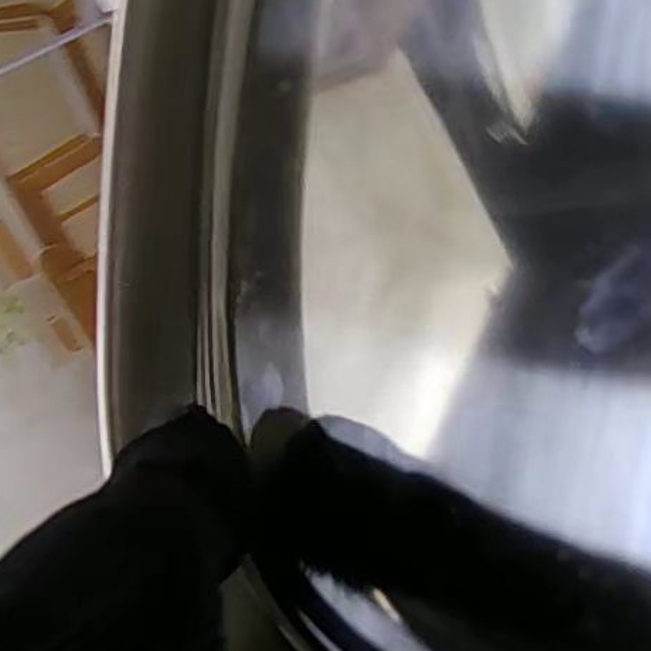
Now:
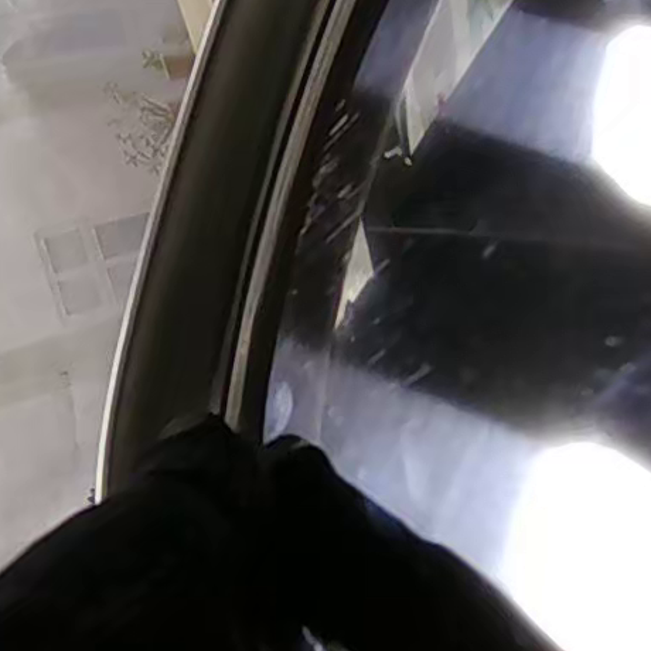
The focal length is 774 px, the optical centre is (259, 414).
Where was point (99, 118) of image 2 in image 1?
out of view
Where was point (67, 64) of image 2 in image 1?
out of view
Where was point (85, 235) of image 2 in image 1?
out of view
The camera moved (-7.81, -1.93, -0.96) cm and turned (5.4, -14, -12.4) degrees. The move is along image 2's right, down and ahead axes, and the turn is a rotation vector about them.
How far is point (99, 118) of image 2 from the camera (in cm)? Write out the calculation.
Same point in image 1: out of view, so can't triangulate
Depth by eye ≈ 77.5 cm
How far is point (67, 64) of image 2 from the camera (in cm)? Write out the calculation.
Same point in image 1: out of view, so can't triangulate
Depth by eye ≈ 77.6 cm
